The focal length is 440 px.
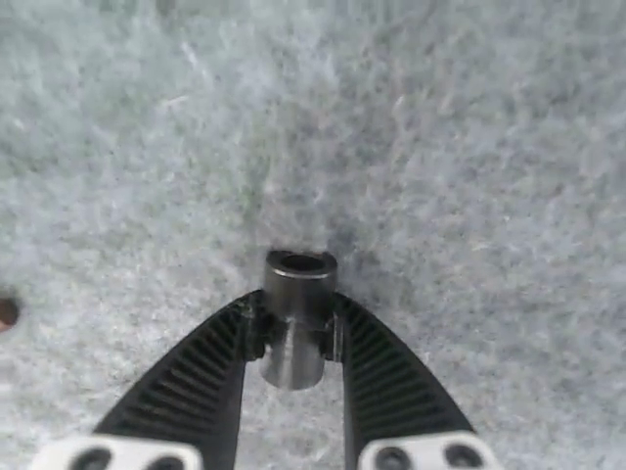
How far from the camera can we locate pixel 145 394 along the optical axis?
87 mm

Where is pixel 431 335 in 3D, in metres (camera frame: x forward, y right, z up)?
(0.127, 0.031, -0.029)

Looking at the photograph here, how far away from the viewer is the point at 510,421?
138mm

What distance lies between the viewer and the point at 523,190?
0.11m

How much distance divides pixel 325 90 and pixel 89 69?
56 mm

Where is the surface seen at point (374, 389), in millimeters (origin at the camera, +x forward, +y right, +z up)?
(92, 11, -32)

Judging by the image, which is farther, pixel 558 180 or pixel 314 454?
pixel 314 454

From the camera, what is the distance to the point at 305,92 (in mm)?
104

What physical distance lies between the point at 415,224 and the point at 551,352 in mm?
58

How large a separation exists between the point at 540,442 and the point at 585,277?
0.06 m

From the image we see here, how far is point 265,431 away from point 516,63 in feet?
0.41

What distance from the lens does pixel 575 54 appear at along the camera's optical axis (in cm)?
9.9

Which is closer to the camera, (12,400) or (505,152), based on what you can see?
(505,152)

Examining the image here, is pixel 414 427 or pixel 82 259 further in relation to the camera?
pixel 82 259

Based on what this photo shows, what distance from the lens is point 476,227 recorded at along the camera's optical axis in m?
0.12

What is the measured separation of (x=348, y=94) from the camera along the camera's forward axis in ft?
0.34

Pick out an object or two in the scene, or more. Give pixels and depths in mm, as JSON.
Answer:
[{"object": "dark sleeve", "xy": [300, 280], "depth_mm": 103}]

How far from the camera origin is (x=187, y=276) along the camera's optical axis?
12.4cm
